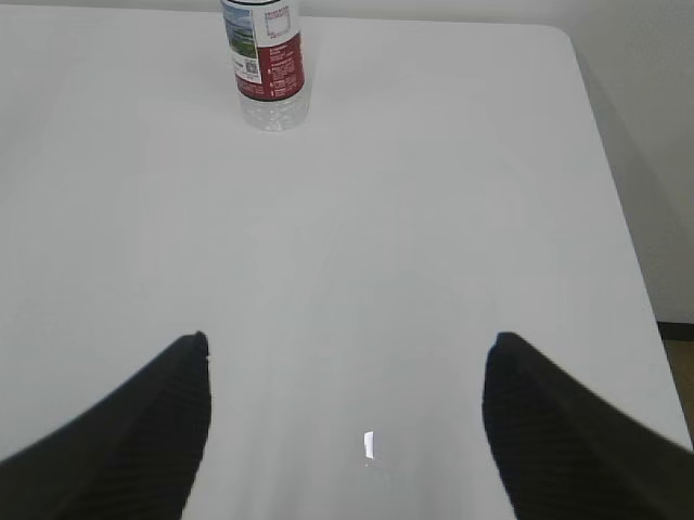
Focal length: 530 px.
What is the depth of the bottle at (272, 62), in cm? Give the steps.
Real size ≈ 5.6 cm
Endpoints: (234, 67), (301, 59)
Apparent size = √((301 − 234)² + (67 − 59)²) = 67 px
Depth = focal length × real size ÷ apparent size = 530 × 5.6 ÷ 67 = 44.3 cm
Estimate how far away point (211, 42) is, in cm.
58.0
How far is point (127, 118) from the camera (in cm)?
50.3
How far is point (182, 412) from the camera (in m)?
0.099
